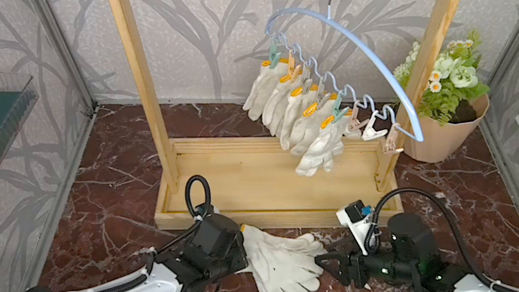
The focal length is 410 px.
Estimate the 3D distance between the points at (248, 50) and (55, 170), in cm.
60.6
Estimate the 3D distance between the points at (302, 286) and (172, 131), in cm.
55.7
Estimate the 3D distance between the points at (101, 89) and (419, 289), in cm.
101.4
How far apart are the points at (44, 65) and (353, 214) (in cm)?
84.0
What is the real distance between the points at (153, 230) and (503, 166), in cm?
93.1
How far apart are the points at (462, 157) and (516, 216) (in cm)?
19.1
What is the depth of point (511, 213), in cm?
100.7
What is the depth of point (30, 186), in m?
0.991
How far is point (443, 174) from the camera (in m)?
1.072
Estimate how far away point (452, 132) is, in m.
0.976
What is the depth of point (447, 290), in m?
0.621
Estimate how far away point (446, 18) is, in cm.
65.6
